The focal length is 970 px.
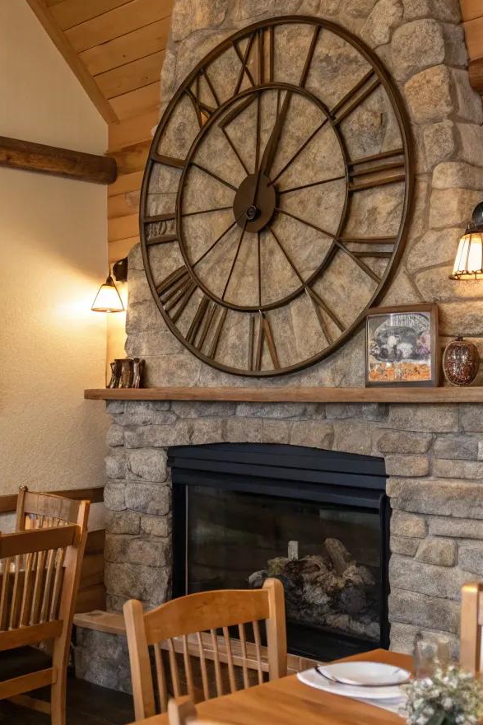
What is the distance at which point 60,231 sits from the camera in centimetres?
540

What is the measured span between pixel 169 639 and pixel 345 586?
80.5 inches

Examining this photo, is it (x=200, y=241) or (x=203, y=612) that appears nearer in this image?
(x=203, y=612)

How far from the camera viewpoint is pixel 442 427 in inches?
141

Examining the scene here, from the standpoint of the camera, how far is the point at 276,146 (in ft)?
14.0

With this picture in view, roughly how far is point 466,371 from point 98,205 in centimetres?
282

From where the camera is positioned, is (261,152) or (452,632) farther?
(261,152)

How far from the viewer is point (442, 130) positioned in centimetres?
365

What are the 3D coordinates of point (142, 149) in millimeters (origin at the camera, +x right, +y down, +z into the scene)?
(-556, -1196, 5417)

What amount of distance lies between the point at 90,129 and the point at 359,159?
219cm

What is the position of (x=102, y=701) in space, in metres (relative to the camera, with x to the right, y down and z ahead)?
(-0.63, 1.53, 4.37)

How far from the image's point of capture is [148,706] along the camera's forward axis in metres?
2.14

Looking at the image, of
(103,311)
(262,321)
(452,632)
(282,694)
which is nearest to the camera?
(282,694)

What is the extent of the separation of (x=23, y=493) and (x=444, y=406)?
74.6 inches

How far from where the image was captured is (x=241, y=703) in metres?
2.07

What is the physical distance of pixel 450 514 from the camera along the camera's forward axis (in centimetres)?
356

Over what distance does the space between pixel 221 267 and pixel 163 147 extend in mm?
756

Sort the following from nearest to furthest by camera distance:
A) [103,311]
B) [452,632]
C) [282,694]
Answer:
[282,694], [452,632], [103,311]

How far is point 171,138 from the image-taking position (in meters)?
4.76

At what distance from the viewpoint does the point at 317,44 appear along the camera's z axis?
4111 mm

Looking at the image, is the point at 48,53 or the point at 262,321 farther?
the point at 48,53

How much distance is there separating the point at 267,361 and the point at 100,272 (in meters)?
1.72

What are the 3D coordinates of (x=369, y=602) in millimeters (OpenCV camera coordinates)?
(525, 992, 4074)
